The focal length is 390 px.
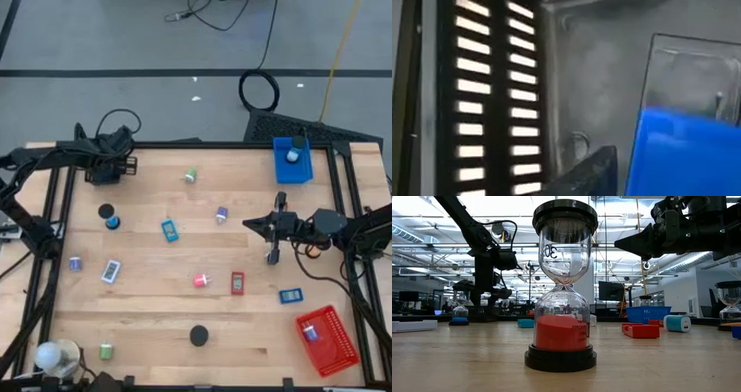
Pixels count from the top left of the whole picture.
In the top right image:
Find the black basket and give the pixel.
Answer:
[492,87]

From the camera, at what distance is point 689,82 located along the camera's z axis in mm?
119

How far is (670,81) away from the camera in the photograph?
0.401 ft

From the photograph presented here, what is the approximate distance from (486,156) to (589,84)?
0.160ft

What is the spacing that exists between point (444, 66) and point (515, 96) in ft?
0.103

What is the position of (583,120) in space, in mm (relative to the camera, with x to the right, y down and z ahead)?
(8, 9, 159)

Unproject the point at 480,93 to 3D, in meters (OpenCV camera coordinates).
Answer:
(-0.027, -0.002, 0.138)

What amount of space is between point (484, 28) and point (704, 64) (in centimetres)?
8.0

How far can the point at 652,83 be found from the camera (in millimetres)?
125

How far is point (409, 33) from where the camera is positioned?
0.182 m

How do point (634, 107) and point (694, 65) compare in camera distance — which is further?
point (634, 107)

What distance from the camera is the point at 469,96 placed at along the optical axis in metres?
0.134

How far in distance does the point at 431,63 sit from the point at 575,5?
0.216 ft

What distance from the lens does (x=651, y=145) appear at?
0.108m

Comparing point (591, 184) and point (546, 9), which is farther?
point (546, 9)

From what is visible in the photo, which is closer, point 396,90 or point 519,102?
point 519,102

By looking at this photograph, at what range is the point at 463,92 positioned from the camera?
13.2 cm

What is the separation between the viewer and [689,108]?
11.8 cm
